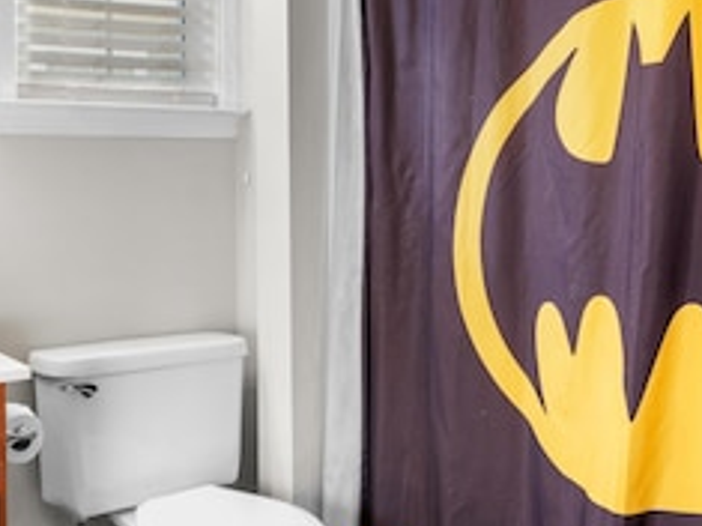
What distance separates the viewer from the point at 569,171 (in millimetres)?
1825

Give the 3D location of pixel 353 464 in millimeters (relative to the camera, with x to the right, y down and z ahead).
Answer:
(-9, 478, 2258)

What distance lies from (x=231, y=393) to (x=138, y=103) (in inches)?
29.4

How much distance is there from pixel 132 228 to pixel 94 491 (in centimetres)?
64

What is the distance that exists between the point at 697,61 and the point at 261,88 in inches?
40.1

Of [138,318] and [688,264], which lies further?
[138,318]

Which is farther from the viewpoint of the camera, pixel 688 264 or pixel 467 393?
pixel 467 393

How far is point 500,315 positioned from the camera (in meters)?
1.98

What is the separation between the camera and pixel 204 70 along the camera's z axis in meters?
2.30

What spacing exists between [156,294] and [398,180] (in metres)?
0.67

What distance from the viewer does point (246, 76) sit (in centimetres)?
231

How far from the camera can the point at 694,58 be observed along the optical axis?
5.38ft

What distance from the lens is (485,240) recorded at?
1.99 m

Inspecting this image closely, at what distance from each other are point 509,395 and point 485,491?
22cm

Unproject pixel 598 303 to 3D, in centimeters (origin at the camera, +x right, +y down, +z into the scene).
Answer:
(44, 7, 179)

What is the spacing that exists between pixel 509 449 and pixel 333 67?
962 millimetres

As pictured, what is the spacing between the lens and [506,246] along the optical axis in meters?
1.96

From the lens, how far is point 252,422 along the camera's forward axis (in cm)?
243

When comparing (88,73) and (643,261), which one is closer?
(643,261)

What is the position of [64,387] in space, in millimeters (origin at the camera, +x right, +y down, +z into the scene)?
(-643, 277, 1965)

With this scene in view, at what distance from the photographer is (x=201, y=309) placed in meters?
2.36
